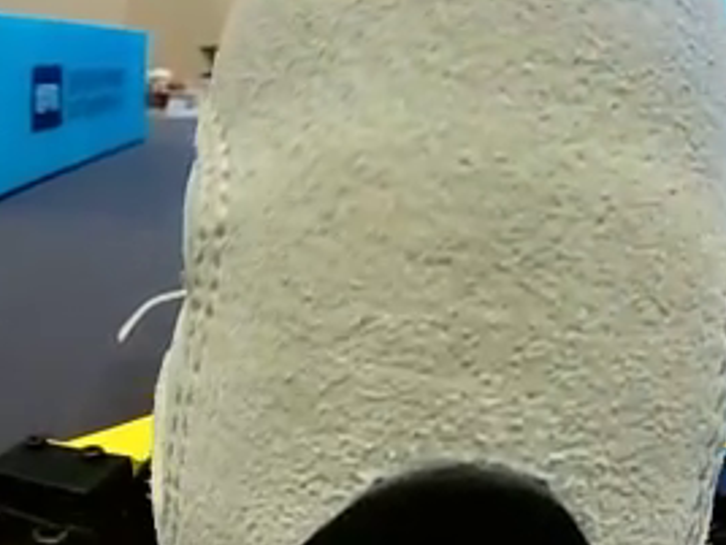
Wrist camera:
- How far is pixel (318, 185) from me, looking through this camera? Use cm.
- Its depth is about 5.6 centimeters.
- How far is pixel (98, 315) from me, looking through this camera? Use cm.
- Its depth is about 22.4 centimeters.
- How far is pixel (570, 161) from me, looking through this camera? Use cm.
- Its depth is about 5.3 centimeters.
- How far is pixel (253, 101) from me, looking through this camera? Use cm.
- Its depth is about 6.0 centimeters.
